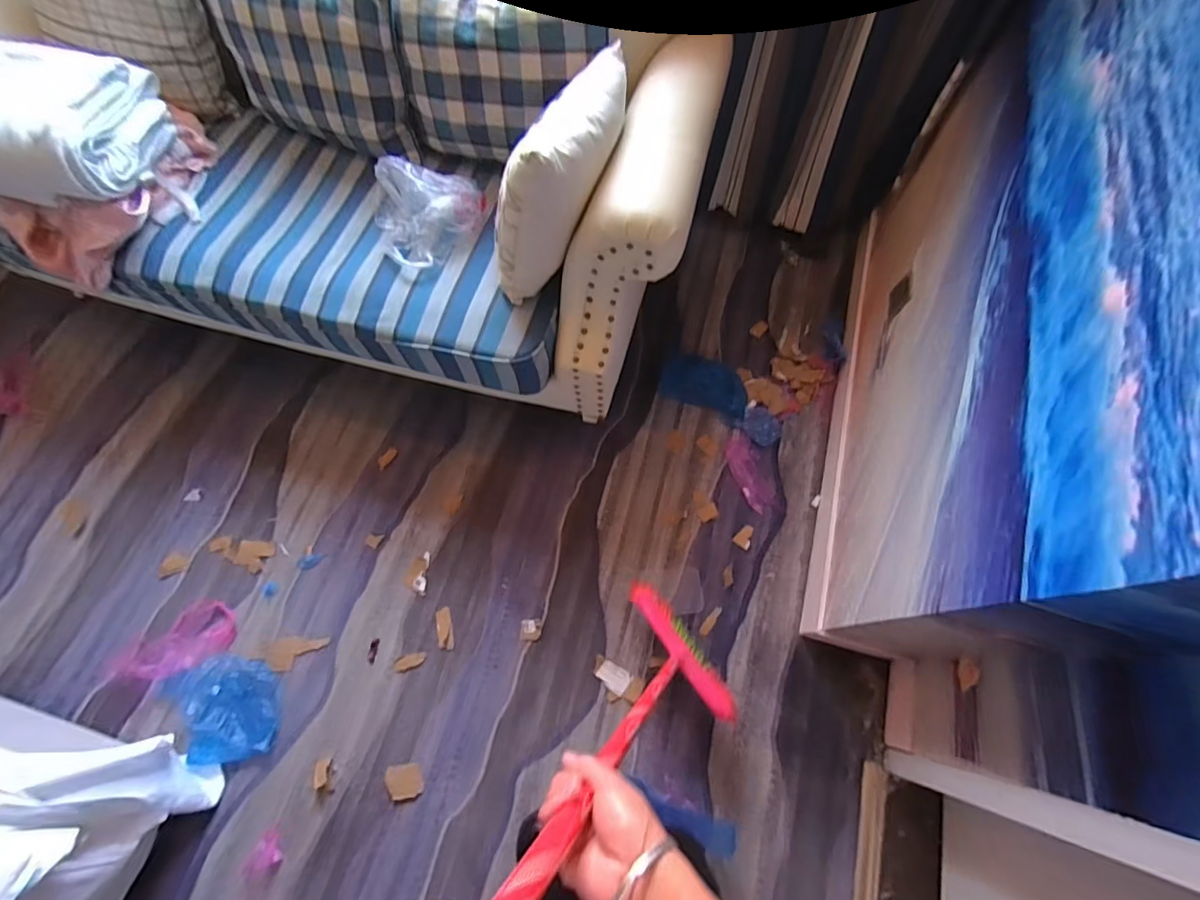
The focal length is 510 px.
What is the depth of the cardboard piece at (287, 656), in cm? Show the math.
Endpoints: (263, 661), (330, 638)
Physical size: about 16.9 cm
Size in the image = sqrt((330 - 263)^2 + (661 - 638)^2) = 71 px
Distance from the camera = focal length * physical size / size in the image = 510 * 16.9 / 71 = 121.4 cm
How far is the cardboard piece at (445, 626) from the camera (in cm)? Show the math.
Endpoints: (442, 607), (447, 650)
Physical size: about 10.6 cm
Size in the image = sqrt((447 - 442)^2 + (650 - 607)^2) = 43 px
Distance from the camera = focal length * physical size / size in the image = 510 * 10.6 / 43 = 125.7 cm
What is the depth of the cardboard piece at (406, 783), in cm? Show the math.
Endpoints: (384, 782), (424, 782)
Physical size: about 8.8 cm
Size in the image = 424 - 384 = 40 px
Distance from the camera = focal length * physical size / size in the image = 510 * 8.8 / 40 = 112.2 cm
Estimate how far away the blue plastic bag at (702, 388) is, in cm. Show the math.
Endpoints: (662, 368), (747, 401)
Physical size: about 25.9 cm
Size in the image = sqrt((747 - 662)^2 + (401 - 368)^2) = 91 px
Distance from the camera = focal length * physical size / size in the image = 510 * 25.9 / 91 = 145.2 cm
